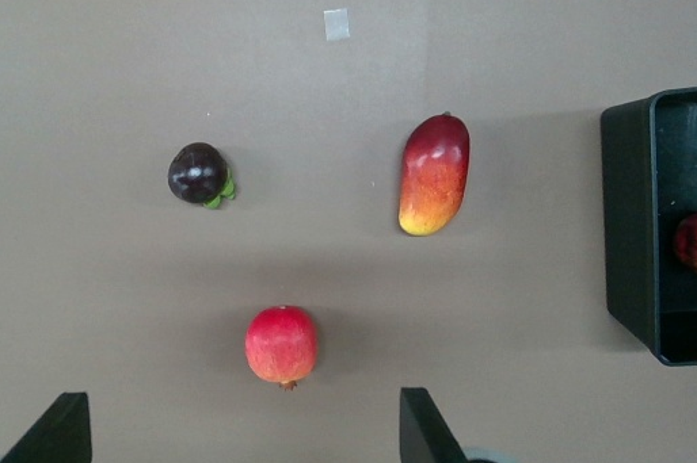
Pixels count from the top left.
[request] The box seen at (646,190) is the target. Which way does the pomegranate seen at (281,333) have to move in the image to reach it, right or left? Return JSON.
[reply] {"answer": "right"}
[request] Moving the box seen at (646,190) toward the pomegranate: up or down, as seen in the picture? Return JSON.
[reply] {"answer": "down"}
